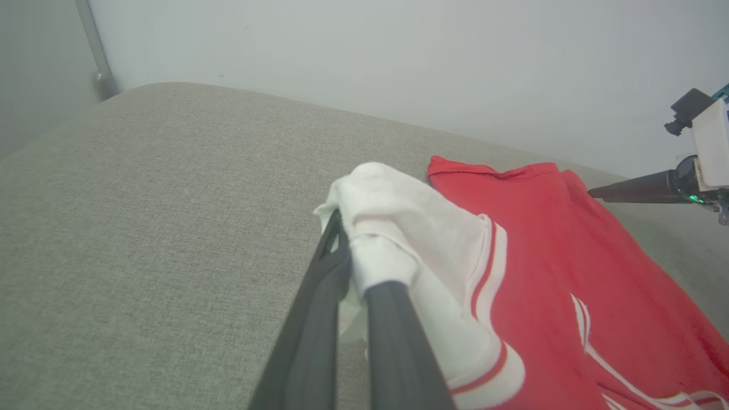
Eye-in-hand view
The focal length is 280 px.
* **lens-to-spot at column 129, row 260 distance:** 0.187 m
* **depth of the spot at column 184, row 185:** 0.248 m
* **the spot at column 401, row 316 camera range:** 0.062 m
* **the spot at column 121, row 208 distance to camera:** 0.218 m
